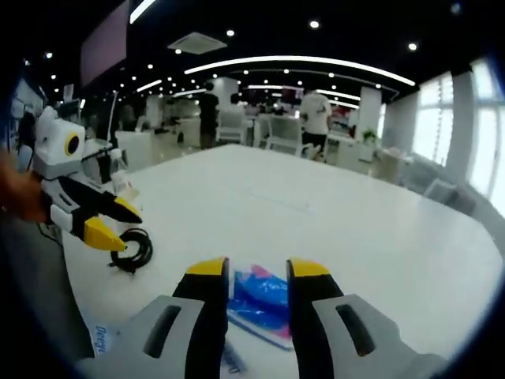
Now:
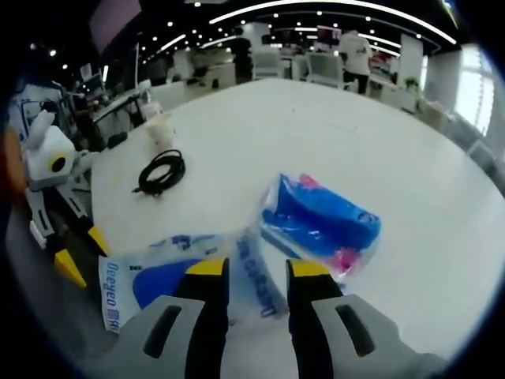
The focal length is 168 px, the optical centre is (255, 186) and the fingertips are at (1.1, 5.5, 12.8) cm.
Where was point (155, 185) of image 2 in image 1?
[127, 263]
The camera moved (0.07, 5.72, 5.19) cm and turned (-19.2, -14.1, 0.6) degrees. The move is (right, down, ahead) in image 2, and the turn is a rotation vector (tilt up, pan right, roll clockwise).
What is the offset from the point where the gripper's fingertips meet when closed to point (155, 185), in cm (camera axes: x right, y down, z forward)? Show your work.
Match in image 1: (127, 263)
Lens distortion: too large to triangulate
Depth ≈ 24.5 cm
Right of the camera ≈ -16.9 cm
Down from the camera ≈ -0.1 cm
Offset = (right, down, depth) - fingertips = (-16.9, -0.1, 24.5) - (1.1, 5.5, 12.8) = (-18.0, -5.6, 11.7) cm
If I closed now, would that point be between the fingertips? no
